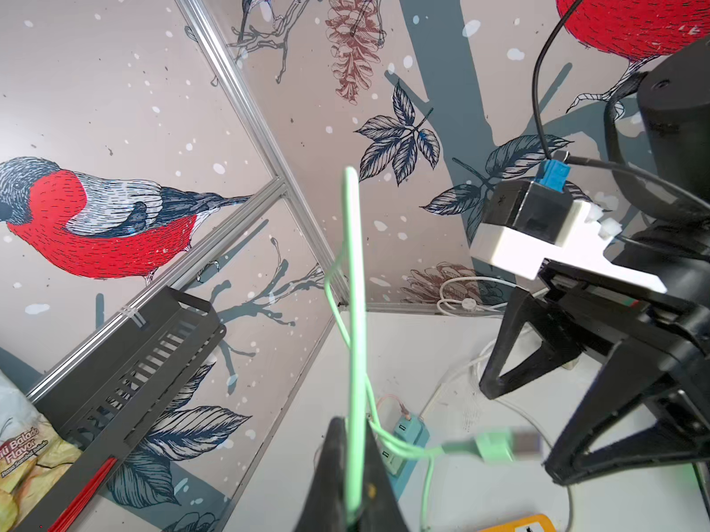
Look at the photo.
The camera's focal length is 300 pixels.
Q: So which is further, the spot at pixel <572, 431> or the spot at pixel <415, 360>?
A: the spot at pixel <415, 360>
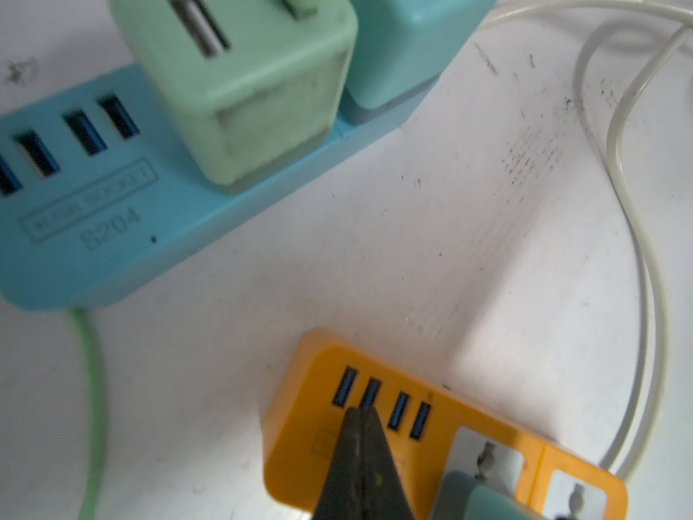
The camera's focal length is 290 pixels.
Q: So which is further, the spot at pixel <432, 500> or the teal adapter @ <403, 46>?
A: the spot at pixel <432, 500>
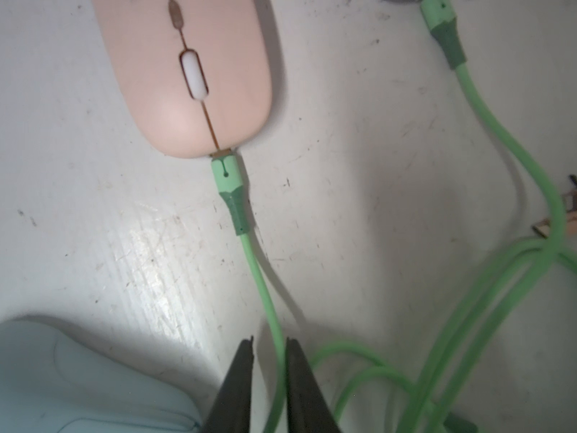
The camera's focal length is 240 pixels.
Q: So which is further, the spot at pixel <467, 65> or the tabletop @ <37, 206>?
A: the spot at pixel <467, 65>
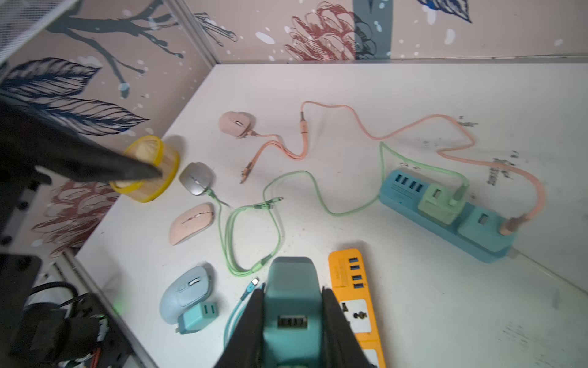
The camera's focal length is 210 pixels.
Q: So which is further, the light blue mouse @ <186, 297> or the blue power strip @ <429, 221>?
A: the light blue mouse
